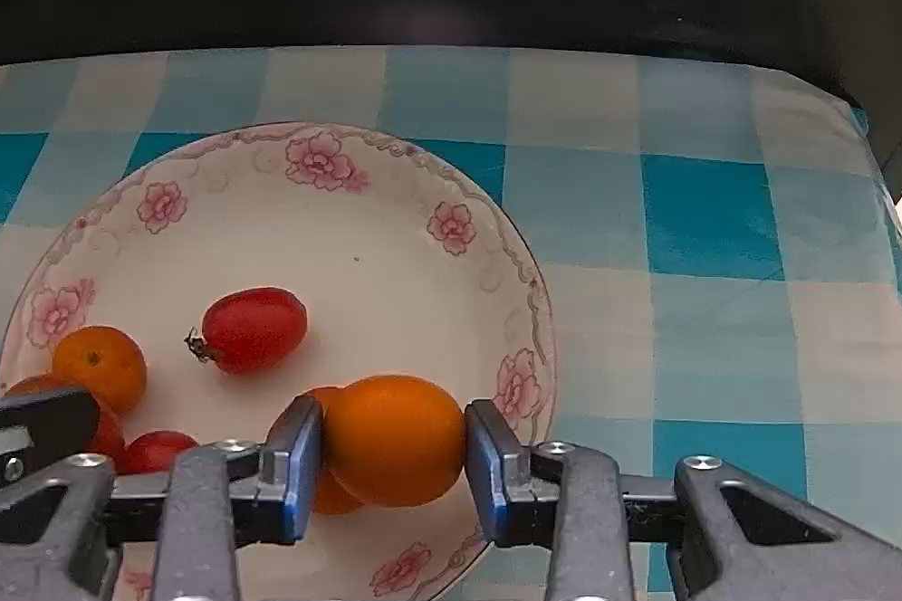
Horizontal centring requires the small red tomato at (248, 330) to move toward the right.
Along the image's vertical axis, the blue checked cloth at (705, 215) is displaced from the small red tomato at (248, 330) in this direction: up.
The horizontal direction the white floral plate at (409, 272) must move in the image to reach the small red tomato at (248, 330) is left.
